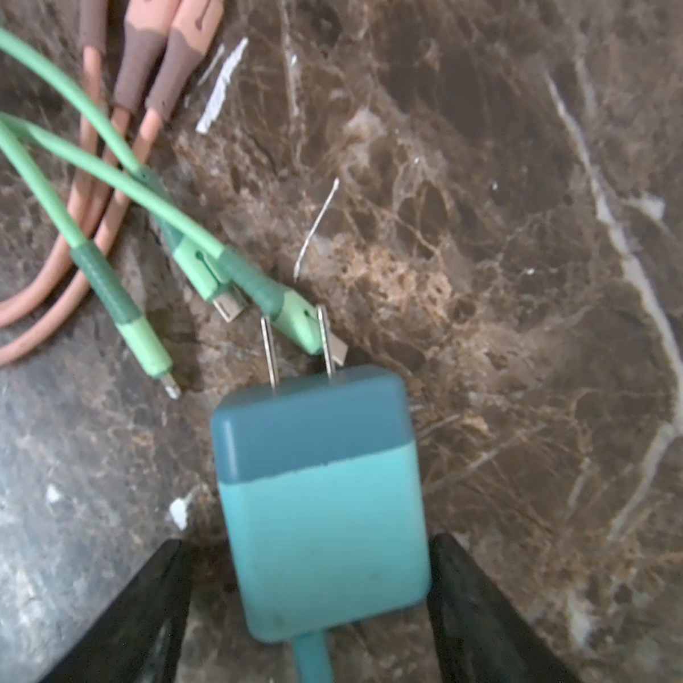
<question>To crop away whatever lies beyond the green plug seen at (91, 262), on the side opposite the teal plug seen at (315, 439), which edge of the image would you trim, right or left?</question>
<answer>left</answer>
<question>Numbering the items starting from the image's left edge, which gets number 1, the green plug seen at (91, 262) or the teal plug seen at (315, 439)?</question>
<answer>the green plug</answer>
